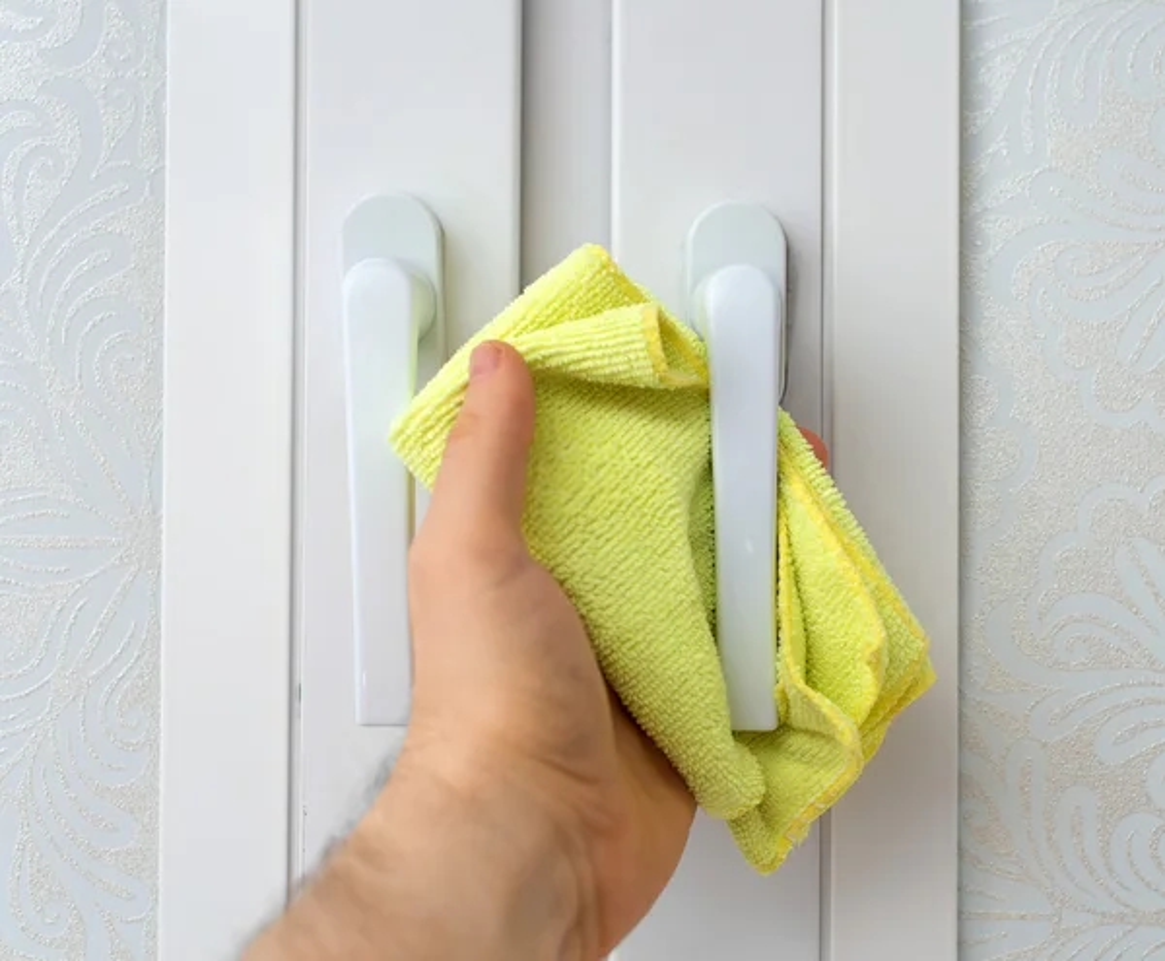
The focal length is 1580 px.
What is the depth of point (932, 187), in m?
0.51
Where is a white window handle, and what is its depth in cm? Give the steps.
Position in the image: (742, 437)
Opposite edges: (734, 204), (750, 729)
Apparent size = √((750 − 734)² + (729 − 204)²) = 525 px
True size ≈ 15.5 cm
Distance = focal length × true size / apparent size = 1580 × 15.5 / 525 = 46.6 cm
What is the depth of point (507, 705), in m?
0.44
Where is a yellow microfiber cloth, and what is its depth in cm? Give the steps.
Position in the image: (665, 556)
Opposite edges: (519, 299), (845, 789)
Apparent size = √((845 − 519)² + (789 − 299)²) = 589 px
True size ≈ 17.1 cm
Distance = focal length × true size / apparent size = 1580 × 17.1 / 589 = 45.9 cm
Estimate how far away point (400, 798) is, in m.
0.45
